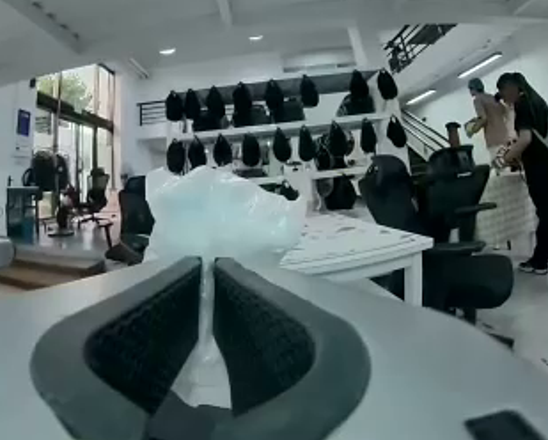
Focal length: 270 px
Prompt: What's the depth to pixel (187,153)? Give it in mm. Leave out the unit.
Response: 2102

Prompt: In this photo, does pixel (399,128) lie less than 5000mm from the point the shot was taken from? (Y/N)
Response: Y

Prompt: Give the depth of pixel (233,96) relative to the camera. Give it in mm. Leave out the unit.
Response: 2006

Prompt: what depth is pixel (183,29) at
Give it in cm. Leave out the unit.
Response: 238.2

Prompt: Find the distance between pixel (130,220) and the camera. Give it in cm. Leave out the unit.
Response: 260.1

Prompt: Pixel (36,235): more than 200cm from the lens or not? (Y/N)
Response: Y

